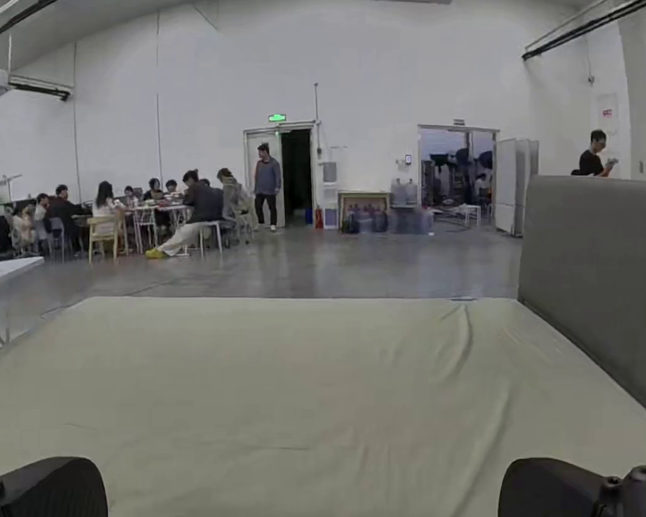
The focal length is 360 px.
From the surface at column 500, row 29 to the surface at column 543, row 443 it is 8.24 m.
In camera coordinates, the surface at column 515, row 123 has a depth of 6.45 m.
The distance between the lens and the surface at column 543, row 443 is 0.54 m.
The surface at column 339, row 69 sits 6.51 m from the camera.
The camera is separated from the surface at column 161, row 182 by 7.17 m.
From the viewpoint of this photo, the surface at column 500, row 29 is 5.99 m away.
